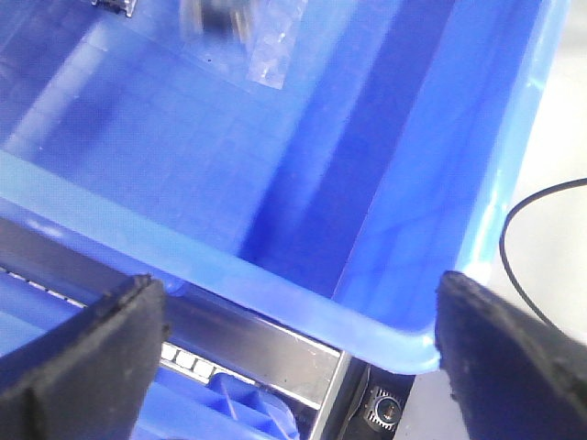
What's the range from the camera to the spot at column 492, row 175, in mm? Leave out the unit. 200
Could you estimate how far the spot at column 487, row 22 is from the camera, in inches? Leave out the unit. 11.9
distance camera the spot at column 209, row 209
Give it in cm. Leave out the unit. 33.1
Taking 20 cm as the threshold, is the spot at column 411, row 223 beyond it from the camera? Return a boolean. true
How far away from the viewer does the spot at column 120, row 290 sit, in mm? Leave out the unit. 102
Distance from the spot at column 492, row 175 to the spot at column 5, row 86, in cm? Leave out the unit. 32.4
